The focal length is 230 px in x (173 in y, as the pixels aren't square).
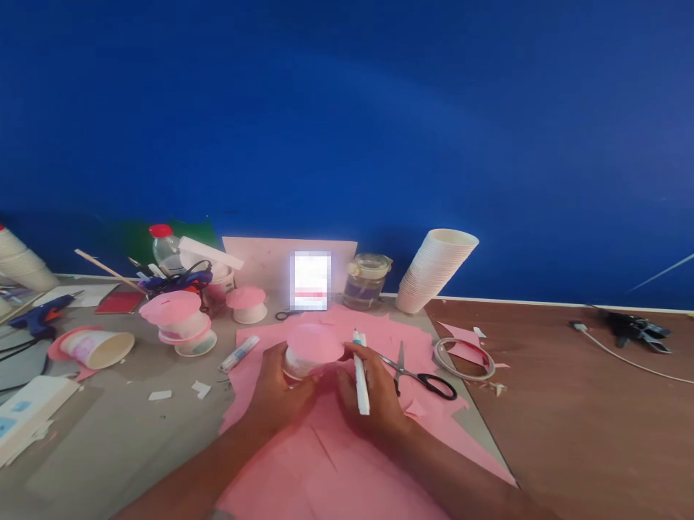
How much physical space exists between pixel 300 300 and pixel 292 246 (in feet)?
0.51

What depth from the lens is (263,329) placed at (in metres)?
0.42

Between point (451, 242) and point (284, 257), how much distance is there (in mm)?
290

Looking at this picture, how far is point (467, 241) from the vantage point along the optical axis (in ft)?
1.28

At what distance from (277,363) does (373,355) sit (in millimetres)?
127

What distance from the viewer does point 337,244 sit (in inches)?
17.48

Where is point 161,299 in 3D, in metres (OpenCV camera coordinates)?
(-0.259, 0.075, 0.279)

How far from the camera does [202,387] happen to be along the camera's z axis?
0.31m

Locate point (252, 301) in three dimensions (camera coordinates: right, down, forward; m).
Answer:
(-0.177, 0.103, 0.405)

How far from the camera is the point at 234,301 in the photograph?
39.0 centimetres

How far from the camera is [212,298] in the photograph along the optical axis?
0.46 meters

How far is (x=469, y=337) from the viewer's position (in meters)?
0.48

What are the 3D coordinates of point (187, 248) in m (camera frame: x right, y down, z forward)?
(-0.280, -0.027, 0.361)

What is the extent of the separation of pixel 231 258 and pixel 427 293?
38.7cm

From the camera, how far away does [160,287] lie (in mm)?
322

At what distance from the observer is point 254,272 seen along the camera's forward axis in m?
0.48

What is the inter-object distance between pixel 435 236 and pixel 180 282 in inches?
16.51

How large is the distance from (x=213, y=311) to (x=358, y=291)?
0.30 meters
